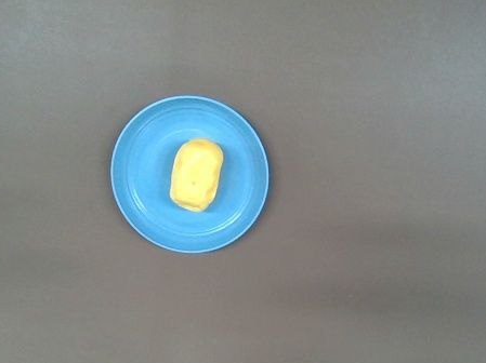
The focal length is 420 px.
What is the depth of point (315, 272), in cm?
59.2
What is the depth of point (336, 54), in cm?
50.6
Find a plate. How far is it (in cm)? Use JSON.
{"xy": [142, 192], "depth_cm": 55.1}
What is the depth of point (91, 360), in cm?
63.7
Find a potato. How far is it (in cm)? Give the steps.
Pixel: (196, 175)
Edges: (188, 210), (203, 138)
Size in pixels = sqrt((203 - 188)^2 + (210 - 138)^2) = 74 px
Real size ≈ 8.9 cm
Depth = focal length * real size / size in pixels = 420 * 8.9 / 74 = 50.5 cm
